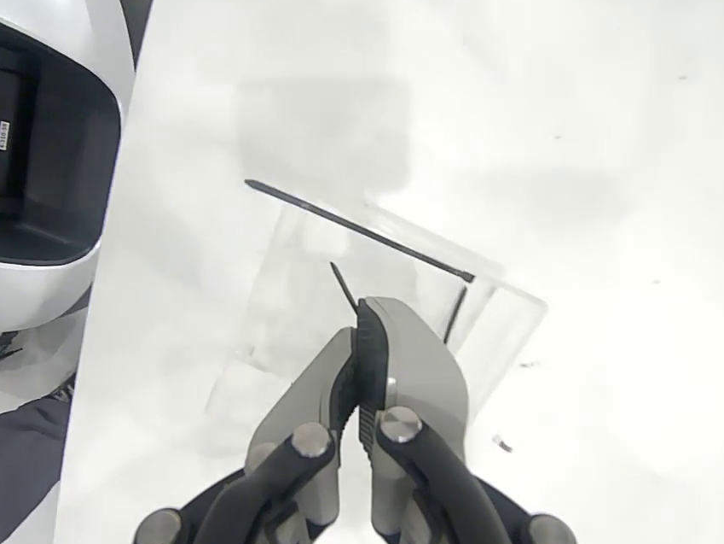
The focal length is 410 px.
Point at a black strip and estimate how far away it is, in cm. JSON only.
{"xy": [259, 185], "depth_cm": 16.9}
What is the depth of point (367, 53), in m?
0.152
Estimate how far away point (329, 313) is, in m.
0.184
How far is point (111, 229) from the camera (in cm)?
17.7
